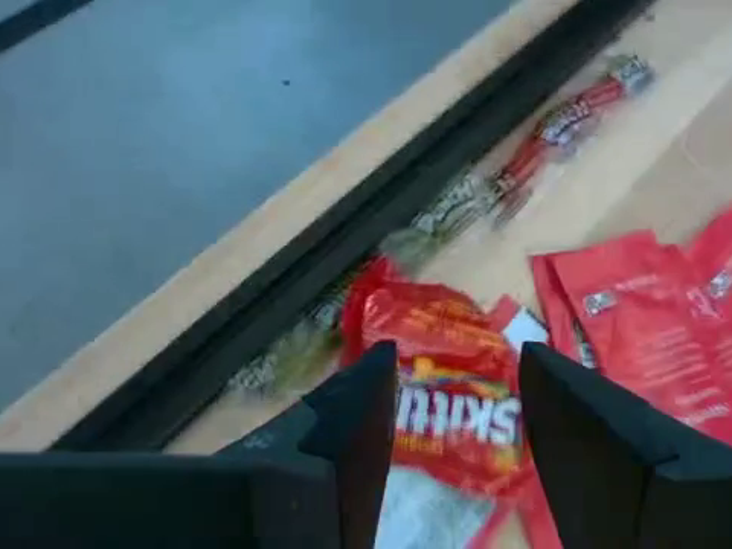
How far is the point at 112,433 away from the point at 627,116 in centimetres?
24.3

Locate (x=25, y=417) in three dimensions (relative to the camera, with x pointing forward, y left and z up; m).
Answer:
(0.168, 0.108, -0.046)

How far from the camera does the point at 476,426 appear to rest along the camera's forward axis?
0.514 feet

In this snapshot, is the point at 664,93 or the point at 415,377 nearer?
the point at 415,377

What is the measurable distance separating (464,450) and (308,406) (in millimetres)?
99

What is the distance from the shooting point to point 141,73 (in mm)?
856

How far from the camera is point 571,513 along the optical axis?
0.248 ft

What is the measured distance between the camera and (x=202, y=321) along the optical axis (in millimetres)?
167

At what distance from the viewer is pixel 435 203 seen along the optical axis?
0.195 m

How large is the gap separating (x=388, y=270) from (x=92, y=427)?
0.106 m

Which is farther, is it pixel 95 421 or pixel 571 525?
pixel 95 421

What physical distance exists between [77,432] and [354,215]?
11.1 cm

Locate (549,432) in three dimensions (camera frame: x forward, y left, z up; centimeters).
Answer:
(8.4, -3.3, -2.8)

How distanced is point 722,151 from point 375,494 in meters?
0.238

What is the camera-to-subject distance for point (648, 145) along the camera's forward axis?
0.707 feet

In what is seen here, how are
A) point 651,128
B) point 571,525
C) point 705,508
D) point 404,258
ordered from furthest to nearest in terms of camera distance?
point 651,128, point 404,258, point 571,525, point 705,508

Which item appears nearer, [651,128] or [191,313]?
[191,313]

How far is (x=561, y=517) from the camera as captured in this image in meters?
0.081

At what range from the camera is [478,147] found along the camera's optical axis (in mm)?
196

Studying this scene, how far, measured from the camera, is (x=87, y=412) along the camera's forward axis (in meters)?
0.161

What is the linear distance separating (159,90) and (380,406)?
90.4 cm

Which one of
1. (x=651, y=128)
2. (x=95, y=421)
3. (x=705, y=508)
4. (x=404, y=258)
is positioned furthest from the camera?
(x=651, y=128)

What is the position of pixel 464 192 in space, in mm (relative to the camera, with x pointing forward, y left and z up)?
(199, -41, 33)
